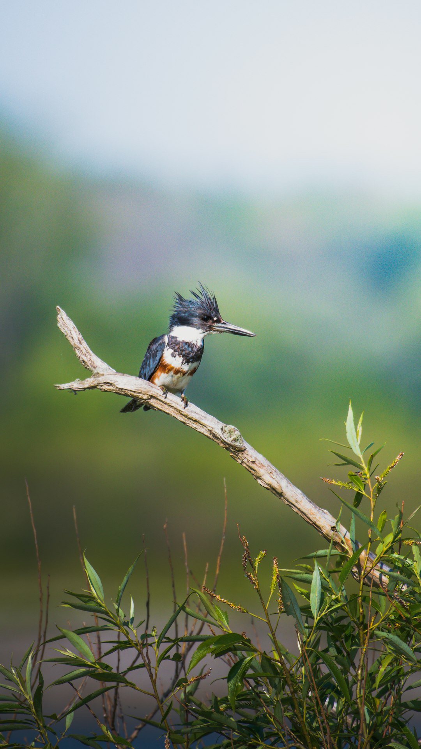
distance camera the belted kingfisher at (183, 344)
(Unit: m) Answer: 1.480 m or so.
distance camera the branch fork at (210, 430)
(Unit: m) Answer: 1.231 m or so.
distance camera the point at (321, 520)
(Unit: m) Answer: 1.147 m or so.
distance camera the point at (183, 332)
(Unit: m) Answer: 1.507 m or so.
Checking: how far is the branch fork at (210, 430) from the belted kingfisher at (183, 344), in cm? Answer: It's about 28.6 cm.
